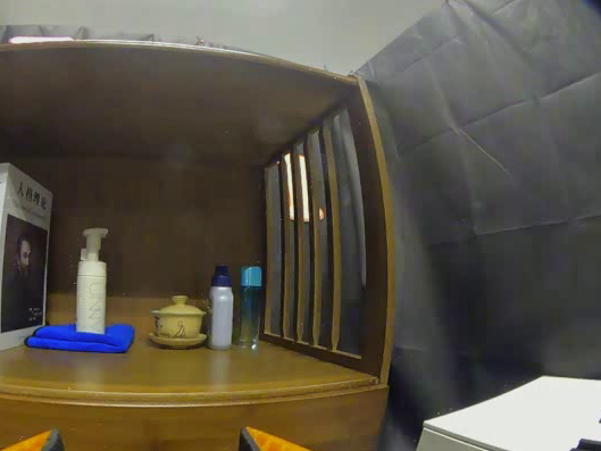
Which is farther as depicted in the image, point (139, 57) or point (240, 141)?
point (240, 141)

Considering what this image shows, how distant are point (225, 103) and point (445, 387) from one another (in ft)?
3.641

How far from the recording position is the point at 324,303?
1.626ft

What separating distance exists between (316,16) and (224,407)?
2.515 meters

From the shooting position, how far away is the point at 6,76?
298 millimetres

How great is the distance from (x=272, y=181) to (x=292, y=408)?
49.5 cm

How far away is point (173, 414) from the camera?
0.244 meters

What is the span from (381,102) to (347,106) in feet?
3.583

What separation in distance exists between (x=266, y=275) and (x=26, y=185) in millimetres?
435

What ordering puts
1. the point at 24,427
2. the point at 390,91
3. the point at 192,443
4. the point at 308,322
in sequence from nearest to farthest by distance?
1. the point at 24,427
2. the point at 192,443
3. the point at 308,322
4. the point at 390,91

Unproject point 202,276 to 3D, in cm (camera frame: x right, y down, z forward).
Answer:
(-17.3, 10.4, 64.0)

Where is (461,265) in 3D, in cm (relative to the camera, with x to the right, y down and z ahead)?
(53.5, 11.6, 111.7)

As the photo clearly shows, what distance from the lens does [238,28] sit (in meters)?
1.903

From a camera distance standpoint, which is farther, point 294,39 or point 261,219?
point 294,39

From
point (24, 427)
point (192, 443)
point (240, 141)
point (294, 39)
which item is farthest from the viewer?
point (294, 39)

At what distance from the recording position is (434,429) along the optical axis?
48.5cm

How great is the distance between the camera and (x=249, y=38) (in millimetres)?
1911

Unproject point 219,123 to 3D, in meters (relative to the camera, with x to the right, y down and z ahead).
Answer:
(-0.107, -0.174, 0.525)

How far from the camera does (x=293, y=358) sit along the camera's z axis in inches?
18.07

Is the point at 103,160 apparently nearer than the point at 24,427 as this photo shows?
No

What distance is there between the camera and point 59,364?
29.8 cm

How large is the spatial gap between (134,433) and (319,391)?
0.175 metres

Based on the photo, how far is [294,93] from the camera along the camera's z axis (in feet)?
1.490
